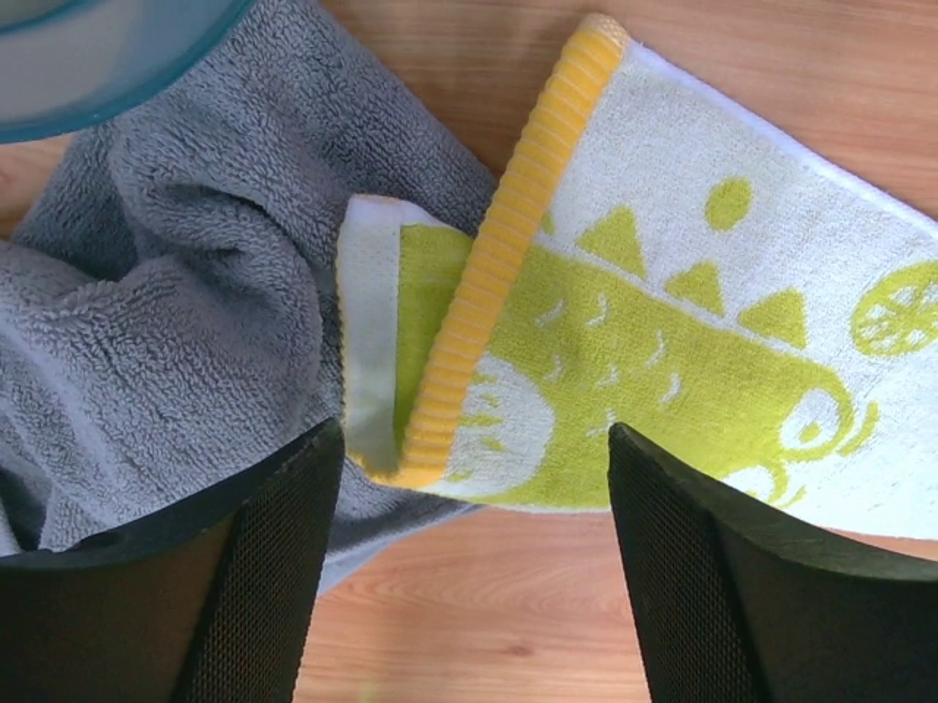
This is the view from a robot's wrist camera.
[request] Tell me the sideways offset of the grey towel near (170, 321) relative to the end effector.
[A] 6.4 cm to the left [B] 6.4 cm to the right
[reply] [A]
